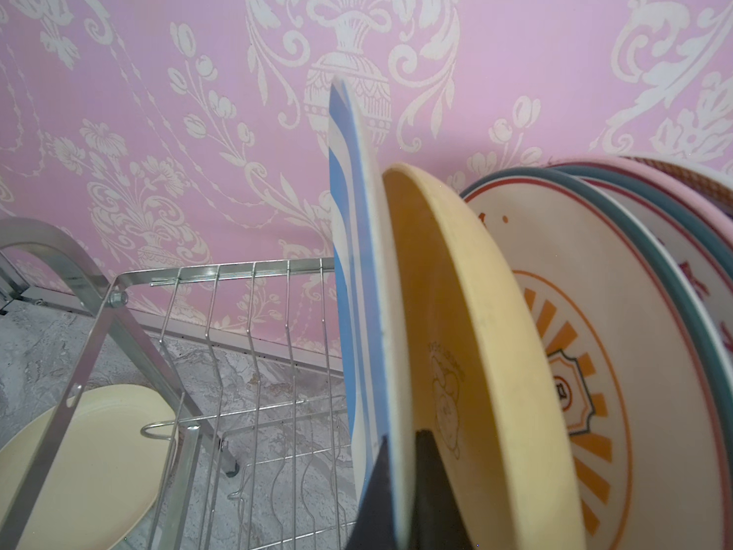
Q: how much behind the surface at (x=591, y=305) is the surface at (x=278, y=428)
a. 0.80 metres
b. 0.39 metres
A: b
Q: The surface at (x=345, y=501) or the surface at (x=40, y=331): which one is farther away from the camera?
a. the surface at (x=345, y=501)
b. the surface at (x=40, y=331)
A: b
Q: How long would a straight line from the surface at (x=345, y=501) to the surface at (x=450, y=160) be?
a. 0.41 metres
b. 0.77 metres
A: a
Q: Estimate the distance between the camera and the surface at (x=652, y=424).
a. 0.09 metres
b. 0.13 metres
c. 0.19 metres
d. 0.06 metres
A: a
Q: At what distance from the camera does the surface at (x=450, y=160) appear?
a. 0.21 metres
b. 0.30 metres
A: b
Q: How far from the surface at (x=652, y=424) is the surface at (x=40, y=331)?
a. 1.16 metres
b. 0.78 metres
A: b
Q: Length of the straight line joining the surface at (x=74, y=336) and the surface at (x=278, y=428)?
a. 0.37 metres
b. 0.10 metres
c. 0.69 metres
d. 0.19 metres
A: a
Q: From the camera, how far is the surface at (x=74, y=336)?
a. 1.14 metres
b. 0.59 metres
A: b
